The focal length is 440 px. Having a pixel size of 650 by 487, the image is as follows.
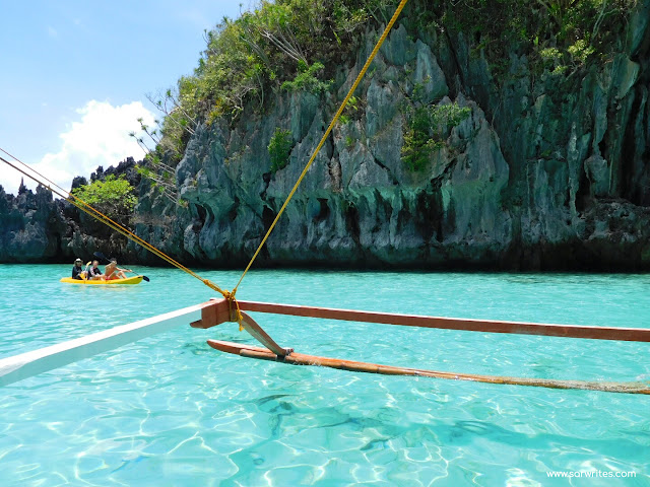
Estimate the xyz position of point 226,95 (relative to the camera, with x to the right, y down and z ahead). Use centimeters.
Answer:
(-539, -813, 2398)

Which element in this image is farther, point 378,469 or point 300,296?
point 300,296

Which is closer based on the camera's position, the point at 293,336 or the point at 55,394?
the point at 55,394

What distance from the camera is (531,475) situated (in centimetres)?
266

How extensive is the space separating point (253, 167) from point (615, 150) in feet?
52.4

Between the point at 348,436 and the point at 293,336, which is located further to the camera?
the point at 293,336

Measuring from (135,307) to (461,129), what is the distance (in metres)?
14.1

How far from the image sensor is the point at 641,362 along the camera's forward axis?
16.3 ft

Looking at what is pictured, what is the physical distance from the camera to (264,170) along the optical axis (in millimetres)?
22422

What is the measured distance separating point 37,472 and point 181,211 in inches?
970

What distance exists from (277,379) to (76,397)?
6.16 ft

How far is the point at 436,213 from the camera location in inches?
784

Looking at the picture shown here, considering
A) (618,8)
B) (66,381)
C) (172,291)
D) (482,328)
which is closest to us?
(482,328)

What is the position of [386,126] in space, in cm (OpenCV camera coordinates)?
(271, -517, 1920)

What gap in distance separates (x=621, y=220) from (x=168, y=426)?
719 inches

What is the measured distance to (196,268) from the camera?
25812mm

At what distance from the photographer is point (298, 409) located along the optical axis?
3732mm

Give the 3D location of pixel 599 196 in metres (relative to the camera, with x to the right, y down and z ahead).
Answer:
(10.90, -1.87, 17.30)

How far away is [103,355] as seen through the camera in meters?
5.55

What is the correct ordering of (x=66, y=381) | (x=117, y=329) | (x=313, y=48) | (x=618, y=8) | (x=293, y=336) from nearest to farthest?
1. (x=117, y=329)
2. (x=66, y=381)
3. (x=293, y=336)
4. (x=618, y=8)
5. (x=313, y=48)

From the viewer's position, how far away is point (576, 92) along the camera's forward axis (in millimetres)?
17469

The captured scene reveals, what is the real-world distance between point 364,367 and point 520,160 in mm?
17128

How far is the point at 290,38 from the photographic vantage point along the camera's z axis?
2247 cm
